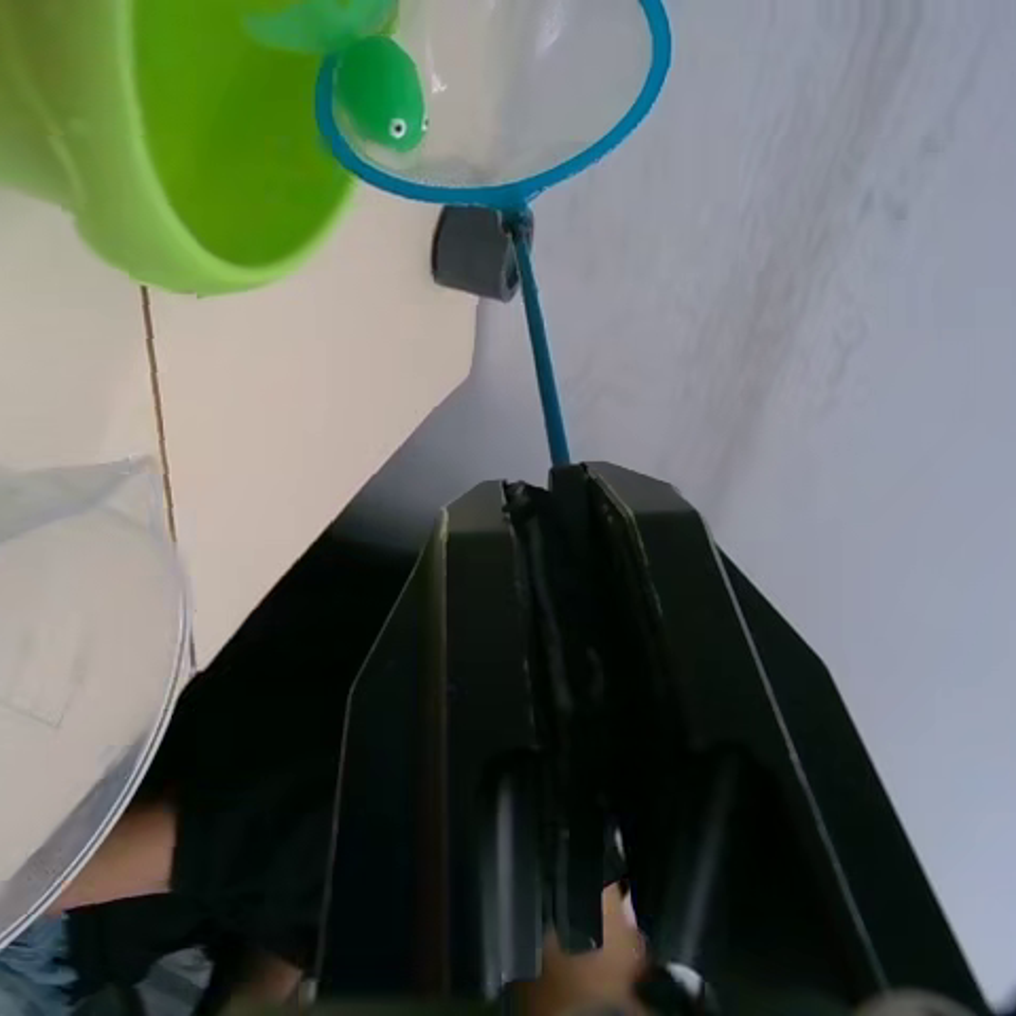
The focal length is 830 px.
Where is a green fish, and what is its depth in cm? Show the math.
Position in the image: (379, 96)
Endpoints: (341, 107), (419, 86)
Span in the image = sqrt((419 - 341)**2 + (107 - 86)**2) = 81 px
Real span ~ 1.6 cm
Depth = focal length * real span / span in the image = 830 * 1.6 / 81 = 16.4 cm
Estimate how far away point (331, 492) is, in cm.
50.4
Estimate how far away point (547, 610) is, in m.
0.07
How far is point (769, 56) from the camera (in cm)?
53.5
